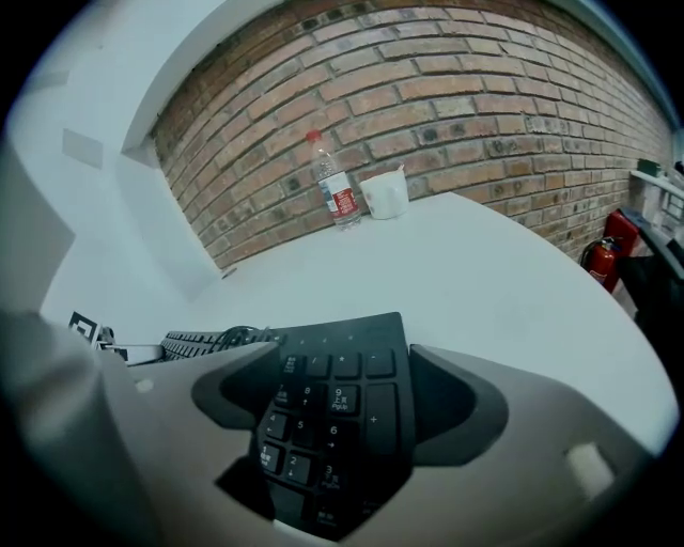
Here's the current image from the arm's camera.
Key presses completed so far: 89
(1) What distance separates pixel (191, 243) from the camera (cm)? Tell me briefly.
Solution: About 52.1 cm.
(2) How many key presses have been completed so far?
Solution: 89 key presses have been completed so far.
(3) So how far away from us is pixel (372, 235) in this picture (cm)? Tell me briefly.
Solution: About 29.4 cm from the camera.
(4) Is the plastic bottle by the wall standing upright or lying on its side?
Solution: The plastic bottle is standing upright.
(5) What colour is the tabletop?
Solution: The tabletop is white.
(6) Camera distance of the keyboard at (342, 370) (cm)? Tell me briefly.
Solution: About 8.7 cm from the camera.
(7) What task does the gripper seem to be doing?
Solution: It seems to be handling or reaching for the keyboard on the table.
